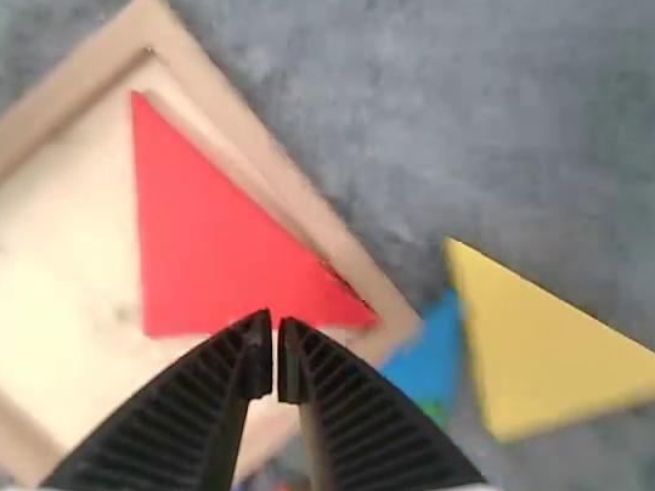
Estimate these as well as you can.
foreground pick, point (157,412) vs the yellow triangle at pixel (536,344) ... Point (157,412).
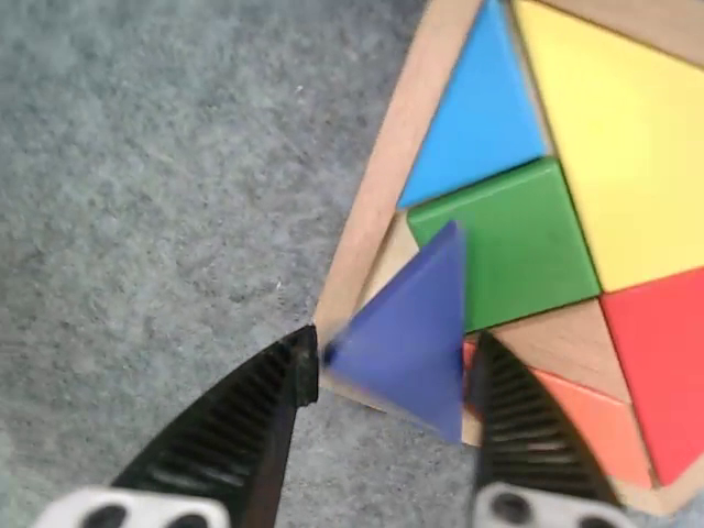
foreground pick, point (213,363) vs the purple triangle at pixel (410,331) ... The purple triangle at pixel (410,331).
